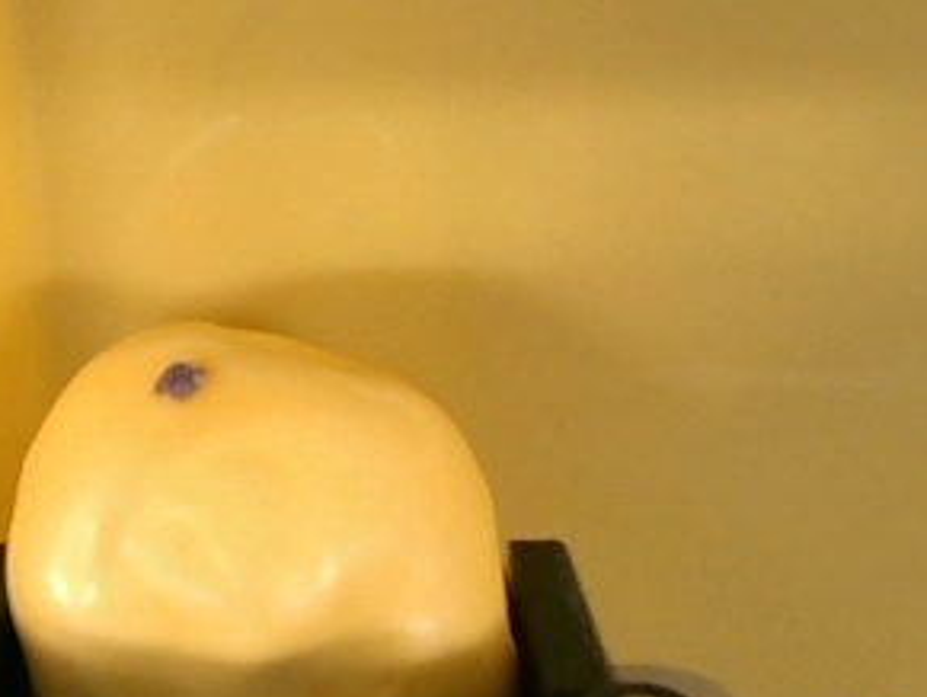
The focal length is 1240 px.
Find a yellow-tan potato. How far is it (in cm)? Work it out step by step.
Location: (257, 605)
Edge pixels: (33, 676), (499, 539)
Apparent span = √((499 − 33)² + (676 − 539)²) = 486 px
Real span ≈ 5.0 cm
Distance from the camera = focal length × real span ÷ apparent span = 1240 × 5.0 ÷ 486 = 12.8 cm
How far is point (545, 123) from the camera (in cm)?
16.0
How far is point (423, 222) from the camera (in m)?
0.165
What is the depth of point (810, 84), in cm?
16.0
